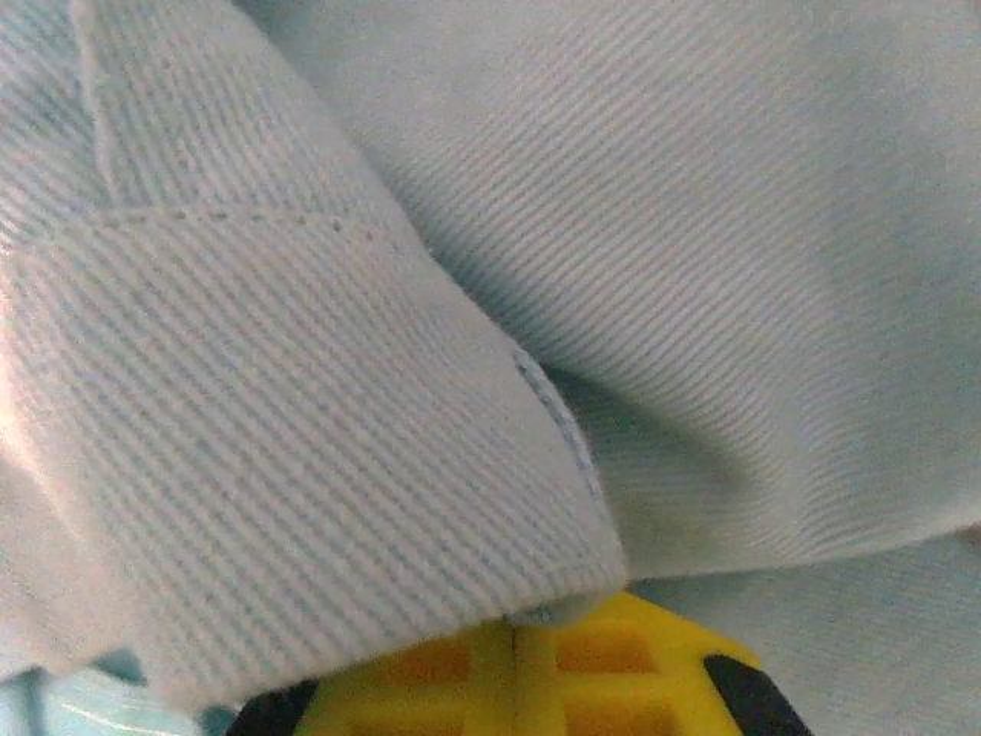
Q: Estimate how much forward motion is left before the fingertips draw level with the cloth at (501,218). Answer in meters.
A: The approach depth from the fingertips to the cloth at (501,218) is about 0.009 m.
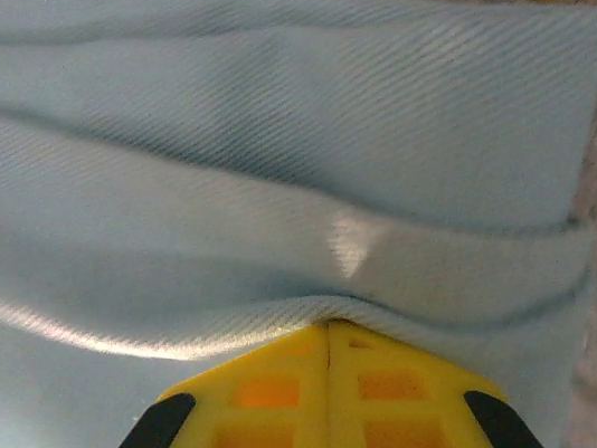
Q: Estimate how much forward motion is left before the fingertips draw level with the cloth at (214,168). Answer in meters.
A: The approach depth from the fingertips to the cloth at (214,168) is about 0.023 m.
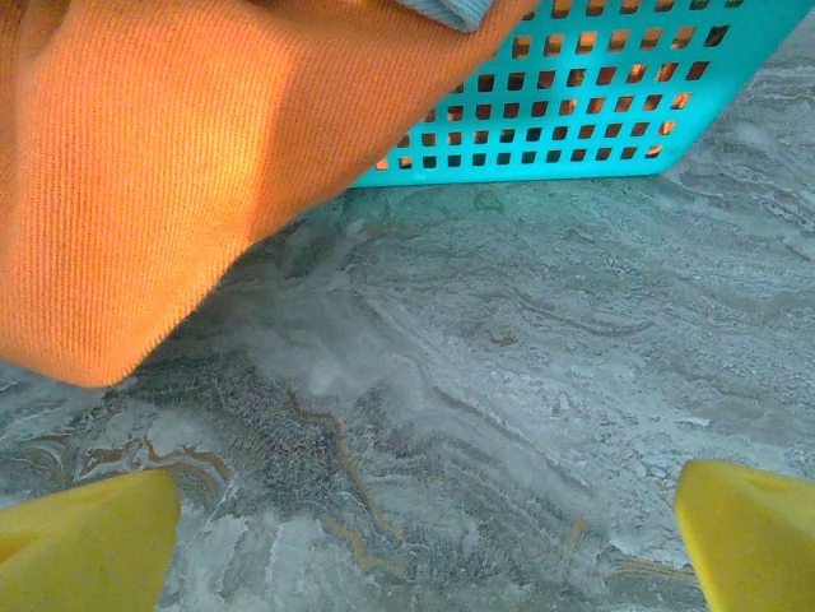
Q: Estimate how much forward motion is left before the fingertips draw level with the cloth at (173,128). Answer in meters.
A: The approach depth from the fingertips to the cloth at (173,128) is about 0.053 m.
